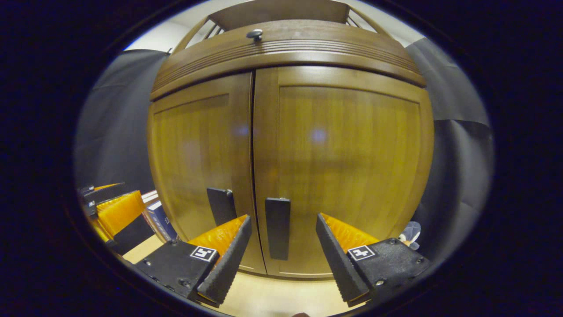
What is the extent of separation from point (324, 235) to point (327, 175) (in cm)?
9.3

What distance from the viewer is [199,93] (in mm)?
168

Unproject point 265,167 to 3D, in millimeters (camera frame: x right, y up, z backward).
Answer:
(-23, -8, -188)

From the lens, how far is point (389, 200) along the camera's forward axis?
0.175 meters

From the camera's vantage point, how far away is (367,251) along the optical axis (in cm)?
6.1

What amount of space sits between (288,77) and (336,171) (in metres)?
0.154

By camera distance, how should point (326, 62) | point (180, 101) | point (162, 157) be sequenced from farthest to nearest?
point (162, 157) → point (180, 101) → point (326, 62)

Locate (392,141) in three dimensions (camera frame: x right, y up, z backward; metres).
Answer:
(0.152, 0.032, -0.152)

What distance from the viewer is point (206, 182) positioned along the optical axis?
0.208m

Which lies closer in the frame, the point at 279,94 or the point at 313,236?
the point at 279,94

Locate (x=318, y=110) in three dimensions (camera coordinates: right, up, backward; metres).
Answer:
(0.044, 0.072, -0.159)

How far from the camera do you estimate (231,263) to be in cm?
6.9

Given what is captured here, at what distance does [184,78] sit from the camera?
0.153 m

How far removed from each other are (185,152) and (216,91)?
12.4 centimetres

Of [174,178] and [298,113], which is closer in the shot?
[298,113]

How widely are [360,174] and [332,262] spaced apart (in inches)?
5.34

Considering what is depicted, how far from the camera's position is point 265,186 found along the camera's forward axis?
0.195m

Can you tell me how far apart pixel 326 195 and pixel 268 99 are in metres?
0.166

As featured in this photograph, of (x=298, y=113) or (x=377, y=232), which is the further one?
(x=377, y=232)

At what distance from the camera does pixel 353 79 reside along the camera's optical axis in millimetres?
139

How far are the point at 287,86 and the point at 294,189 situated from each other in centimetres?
15.6

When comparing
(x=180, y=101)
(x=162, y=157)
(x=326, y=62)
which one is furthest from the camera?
(x=162, y=157)

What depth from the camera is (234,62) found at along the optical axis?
15.0 cm
